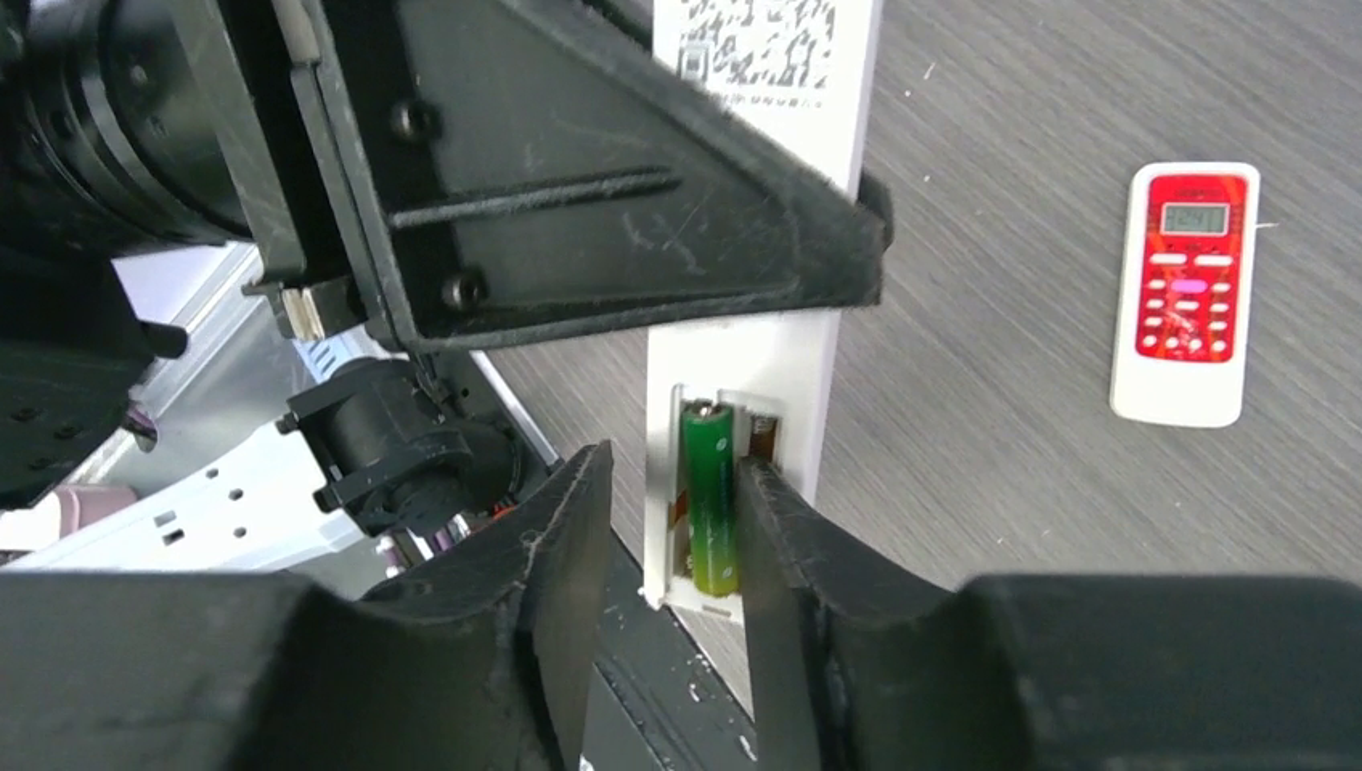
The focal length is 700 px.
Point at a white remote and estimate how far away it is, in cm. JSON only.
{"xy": [1194, 199], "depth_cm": 34.5}
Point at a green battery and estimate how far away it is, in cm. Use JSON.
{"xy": [707, 418], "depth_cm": 13.8}
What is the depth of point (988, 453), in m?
0.378
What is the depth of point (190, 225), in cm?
15.0
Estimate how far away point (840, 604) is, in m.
0.068
